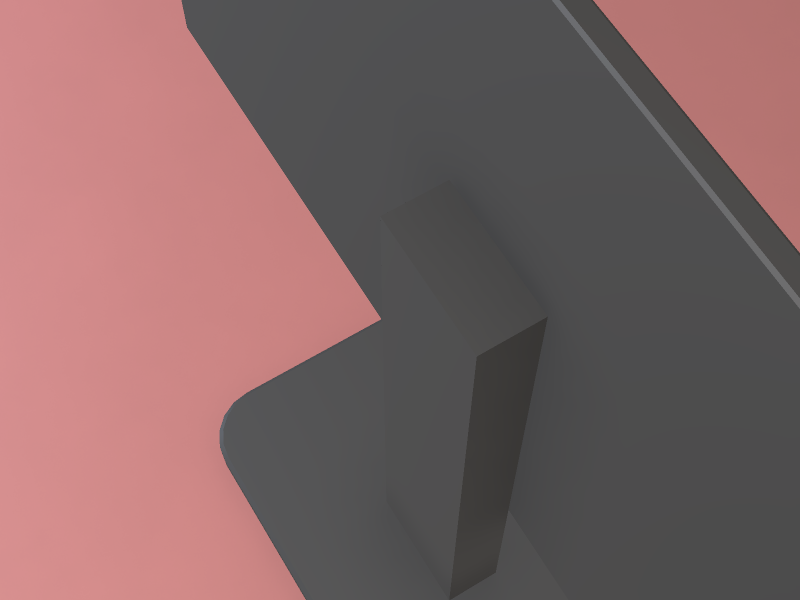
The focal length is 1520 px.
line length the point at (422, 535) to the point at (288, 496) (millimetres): 75
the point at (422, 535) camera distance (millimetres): 668
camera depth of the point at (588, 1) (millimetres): 344
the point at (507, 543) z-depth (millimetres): 700
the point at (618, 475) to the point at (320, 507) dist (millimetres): 263
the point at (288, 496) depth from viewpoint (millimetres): 709
